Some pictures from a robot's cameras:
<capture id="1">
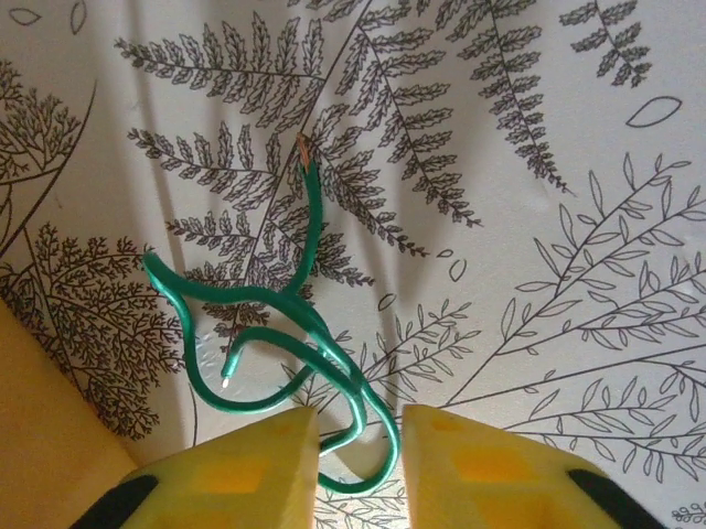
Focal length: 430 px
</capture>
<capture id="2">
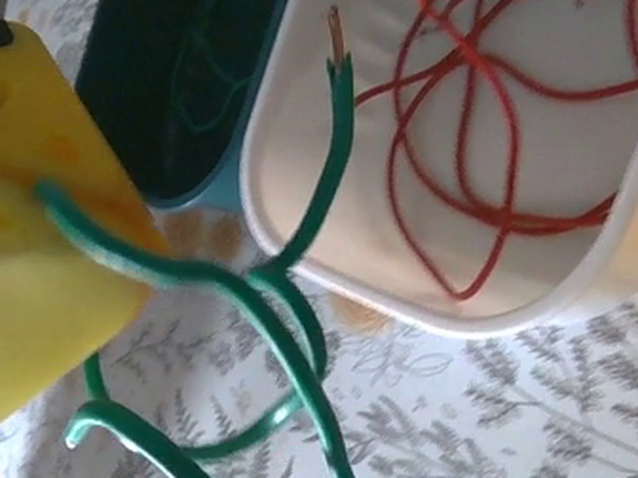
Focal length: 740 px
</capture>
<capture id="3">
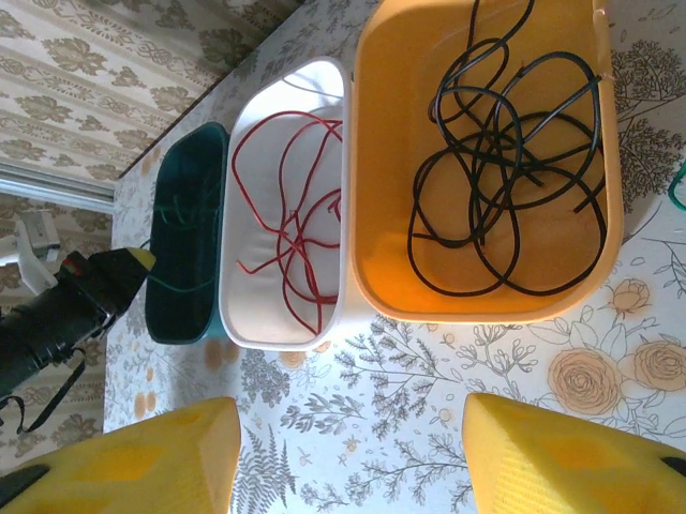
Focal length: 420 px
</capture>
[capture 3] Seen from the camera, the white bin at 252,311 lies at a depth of 406 millimeters.
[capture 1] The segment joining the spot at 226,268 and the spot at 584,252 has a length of 77 millimeters.
